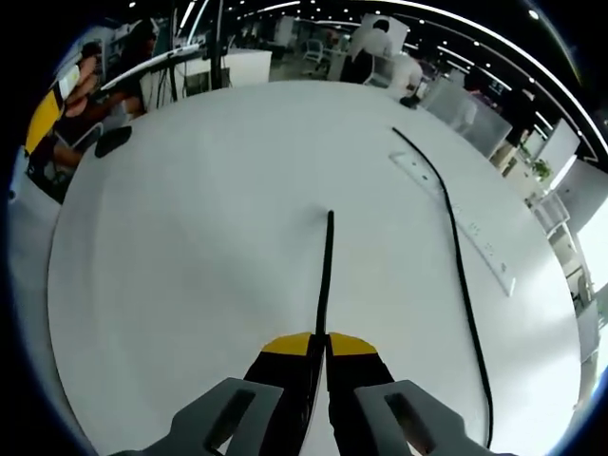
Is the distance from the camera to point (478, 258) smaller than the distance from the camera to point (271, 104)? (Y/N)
Y
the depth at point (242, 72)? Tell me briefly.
The estimated depth of point (242, 72) from the camera is 1.207 m.
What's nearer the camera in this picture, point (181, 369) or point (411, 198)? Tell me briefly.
Depth-wise, of point (181, 369) and point (411, 198), the nearer is point (181, 369).
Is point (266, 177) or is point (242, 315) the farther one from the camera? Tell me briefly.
Of point (266, 177) and point (242, 315), the more distant from the viewpoint is point (266, 177).
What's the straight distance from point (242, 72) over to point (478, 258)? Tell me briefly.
In the real scene, point (242, 72) and point (478, 258) are separated by 1.927 m, point to point.
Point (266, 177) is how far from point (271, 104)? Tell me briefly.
A straight line from point (271, 104) to point (266, 177) would be 0.248 m long.
